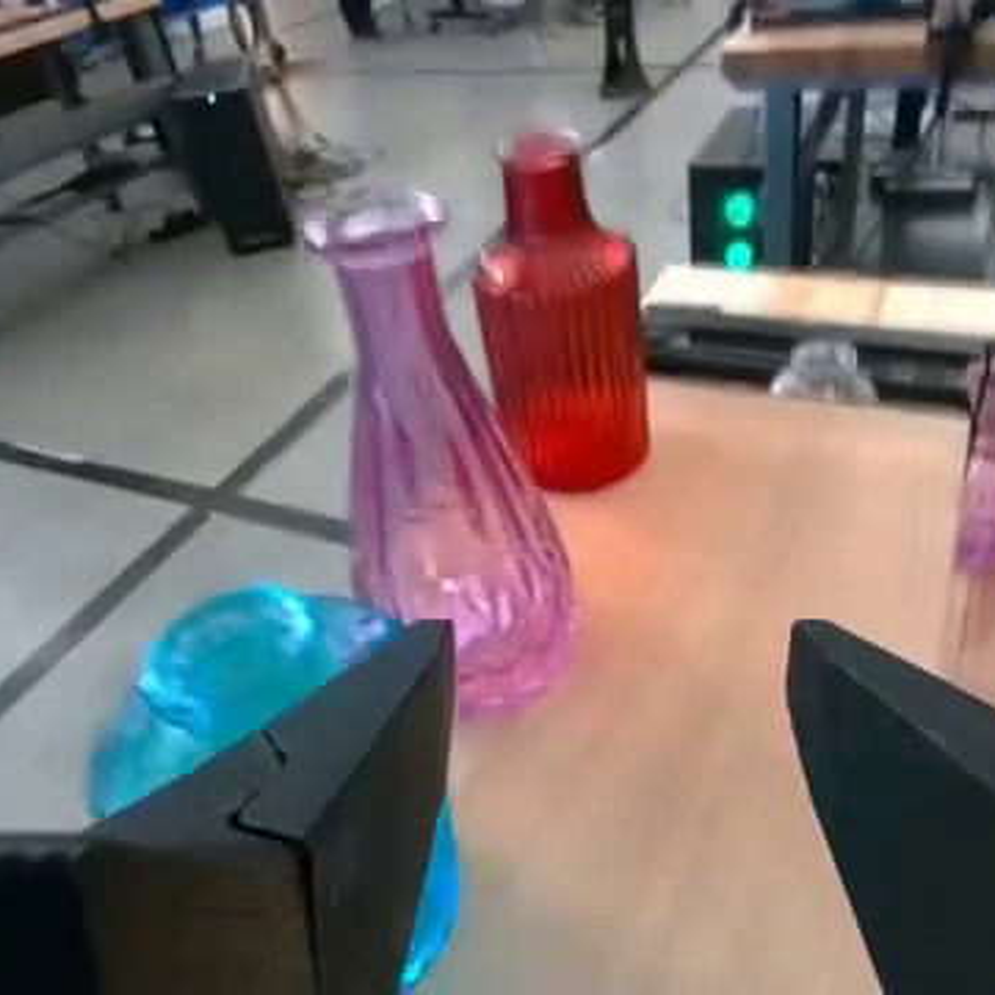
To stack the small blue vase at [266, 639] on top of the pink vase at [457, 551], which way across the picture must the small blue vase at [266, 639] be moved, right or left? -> right
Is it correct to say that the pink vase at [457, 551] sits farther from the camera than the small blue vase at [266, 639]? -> yes
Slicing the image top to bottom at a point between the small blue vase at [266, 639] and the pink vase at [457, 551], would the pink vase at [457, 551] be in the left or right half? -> right
